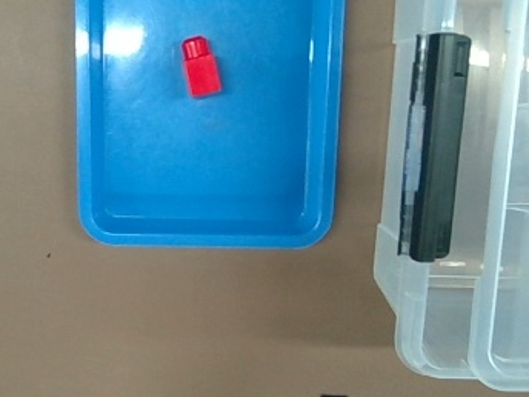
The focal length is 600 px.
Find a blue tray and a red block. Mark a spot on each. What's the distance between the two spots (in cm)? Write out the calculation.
Blue tray: at (88, 77), depth ~ 60.5 cm
Red block: at (202, 68), depth ~ 59.3 cm
Gap across the image ~ 11.5 cm
Depth gap = 60.5 - 59.3 = 1.2 cm
Total distance = sqrt(gap across the image**2 + depth gap**2) = sqrt(11.5**2 + 1.2**2) = 11.6 cm
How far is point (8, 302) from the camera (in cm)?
67.5
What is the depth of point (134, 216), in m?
0.65
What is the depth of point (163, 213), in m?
0.65
